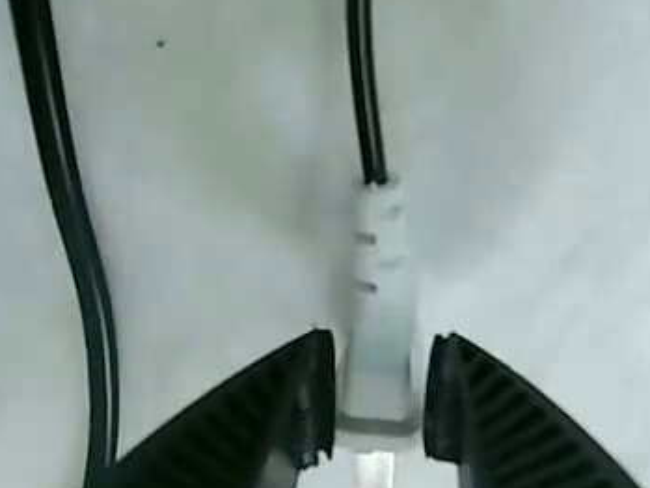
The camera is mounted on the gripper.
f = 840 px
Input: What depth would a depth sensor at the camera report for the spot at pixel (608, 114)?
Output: 11.8 cm.
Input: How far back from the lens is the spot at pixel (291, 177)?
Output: 12.8 cm.
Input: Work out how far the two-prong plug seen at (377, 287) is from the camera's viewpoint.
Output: 13.0 cm.
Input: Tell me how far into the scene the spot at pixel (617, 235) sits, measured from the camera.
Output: 12.6 cm.
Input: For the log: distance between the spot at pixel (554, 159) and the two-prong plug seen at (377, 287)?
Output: 3.3 cm.
